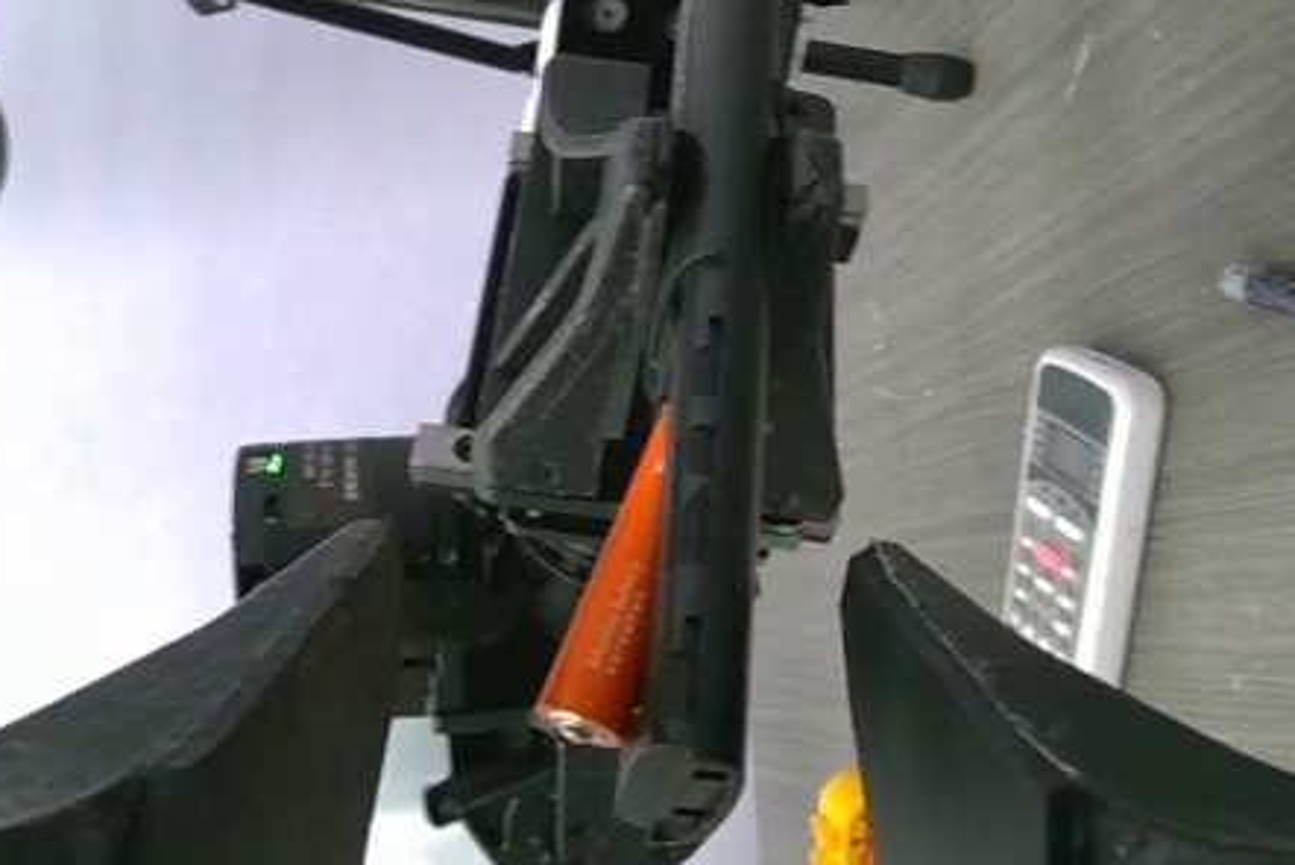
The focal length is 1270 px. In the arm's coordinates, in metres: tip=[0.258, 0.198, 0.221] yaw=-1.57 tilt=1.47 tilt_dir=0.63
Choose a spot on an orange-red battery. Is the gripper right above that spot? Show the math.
Orange-red battery: pixel (599, 667)
Going straight down, the gripper lands at: (620, 567)
Offset right in the picture ≈ 0.011 m
Offset up in the picture ≈ -0.010 m
Picture right, in the arm's axes = (cos(yaw), sin(yaw)) = (cos(-1.57), sin(-1.57)) = (0.001, -1.000)
Picture up, in the arm's axes = (-sin(yaw), cos(yaw)) = (1.000, 0.001)
Move = offset right · picture right + offset up · picture up = 0.011 · (0.001, -1.000) + (-0.010) · (1.000, 0.001) = (-0.010, -0.011) m
Goal = tip + move = (0.258, 0.198) + (-0.010, -0.011) = (0.248, 0.187) m
Distance to move = √((-0.010)² + (-0.011)²) = 0.015 m
Lined up (within 0.02 m)? 0.015 < 0.02, so yes
